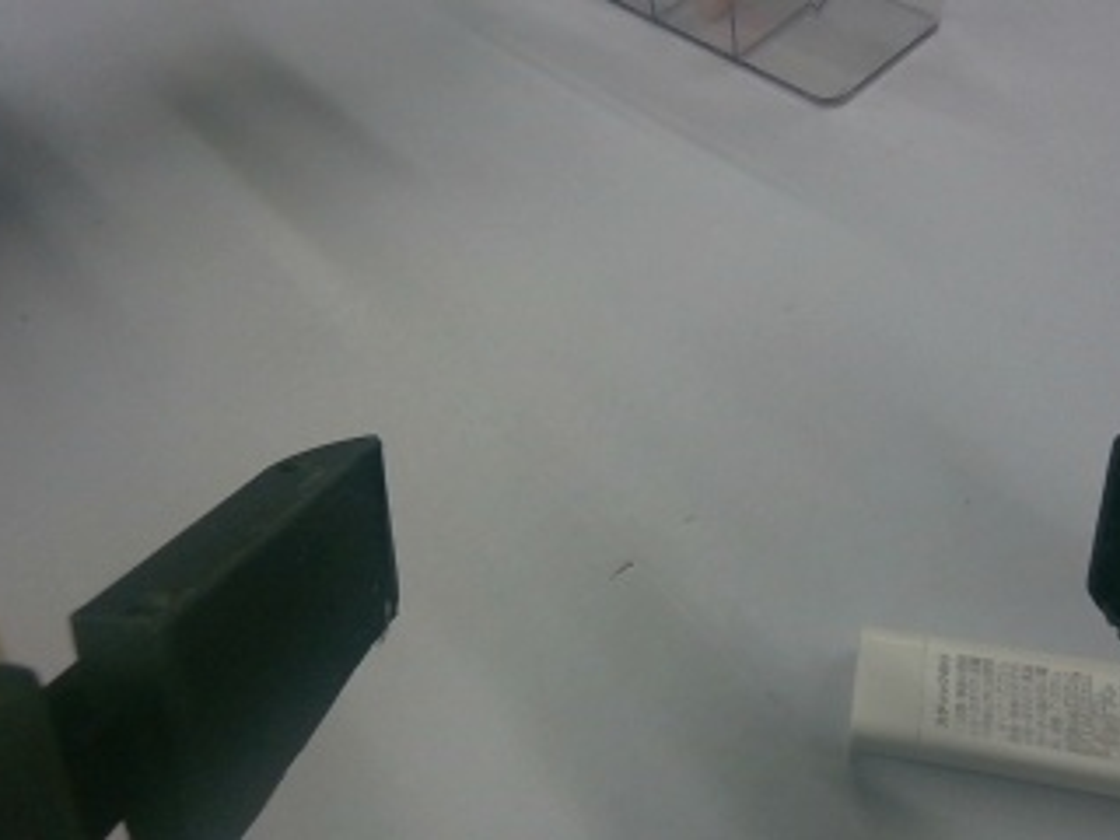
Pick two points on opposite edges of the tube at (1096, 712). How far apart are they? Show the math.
True size: about 2.1 cm
Edge pixels: (1080, 788), (1108, 662)
Size in the image = sqrt((1108 - 1080)^2 + (788 - 662)^2) = 129 px
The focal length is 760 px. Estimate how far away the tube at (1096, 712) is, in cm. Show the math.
Distance = focal length * true size / size in the image = 760 * 2.1 / 129 = 12.4 cm
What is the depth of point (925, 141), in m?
0.227
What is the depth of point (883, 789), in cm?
14.0
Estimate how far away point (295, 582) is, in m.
0.073
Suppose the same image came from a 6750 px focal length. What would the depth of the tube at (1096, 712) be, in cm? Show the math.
Distance = focal length * true size / size in the image = 6750 * 2.1 / 129 = 109.9 cm
